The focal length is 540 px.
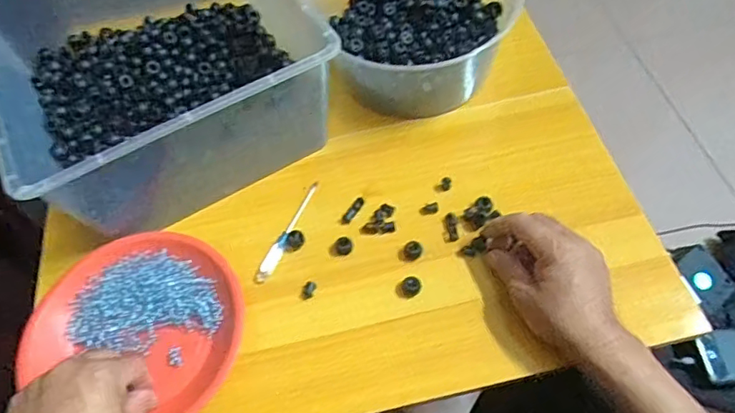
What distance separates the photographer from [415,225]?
0.533 metres

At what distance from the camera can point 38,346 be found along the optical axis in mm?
483

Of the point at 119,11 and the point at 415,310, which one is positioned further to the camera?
the point at 119,11

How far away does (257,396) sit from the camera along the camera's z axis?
468 mm

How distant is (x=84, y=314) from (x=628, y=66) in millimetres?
1460

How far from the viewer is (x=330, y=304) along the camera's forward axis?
502mm

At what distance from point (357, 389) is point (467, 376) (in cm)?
9.7

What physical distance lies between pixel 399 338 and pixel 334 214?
14.4 cm

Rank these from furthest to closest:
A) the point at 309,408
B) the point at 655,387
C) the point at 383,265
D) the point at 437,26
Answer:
1. the point at 437,26
2. the point at 383,265
3. the point at 309,408
4. the point at 655,387

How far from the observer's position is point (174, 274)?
512mm

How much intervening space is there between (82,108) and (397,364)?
430mm

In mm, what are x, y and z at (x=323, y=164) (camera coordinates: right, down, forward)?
(-49, -46, 593)

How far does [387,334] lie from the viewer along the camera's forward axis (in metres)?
0.487

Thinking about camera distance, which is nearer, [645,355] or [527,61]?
[645,355]

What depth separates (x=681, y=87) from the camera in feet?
4.669

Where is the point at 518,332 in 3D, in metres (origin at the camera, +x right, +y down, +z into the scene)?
(0.130, 0.109, 0.462)

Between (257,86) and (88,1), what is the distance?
33.0 centimetres

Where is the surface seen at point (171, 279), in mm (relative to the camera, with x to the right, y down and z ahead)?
(-187, 70, 510)

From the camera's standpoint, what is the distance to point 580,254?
1.439 feet

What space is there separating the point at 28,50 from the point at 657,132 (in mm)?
1390

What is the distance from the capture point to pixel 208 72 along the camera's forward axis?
635mm

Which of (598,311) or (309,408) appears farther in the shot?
(309,408)

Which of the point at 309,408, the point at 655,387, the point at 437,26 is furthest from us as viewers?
the point at 437,26
